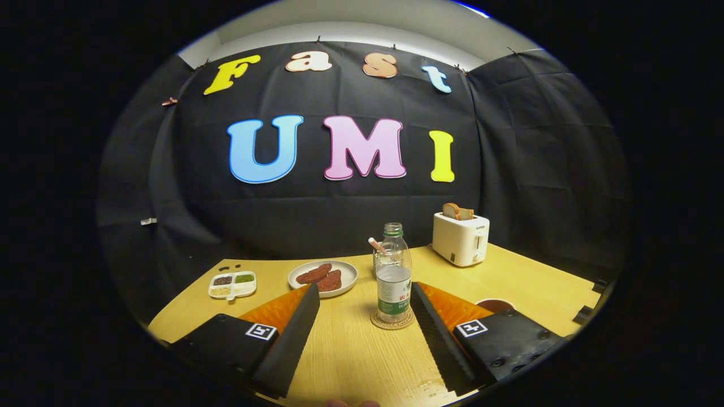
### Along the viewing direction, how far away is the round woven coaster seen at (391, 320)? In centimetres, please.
29

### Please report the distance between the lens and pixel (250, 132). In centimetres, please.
55

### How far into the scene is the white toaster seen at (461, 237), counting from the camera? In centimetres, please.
50

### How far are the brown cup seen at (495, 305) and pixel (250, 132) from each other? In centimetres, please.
90

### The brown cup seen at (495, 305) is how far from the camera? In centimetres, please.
19

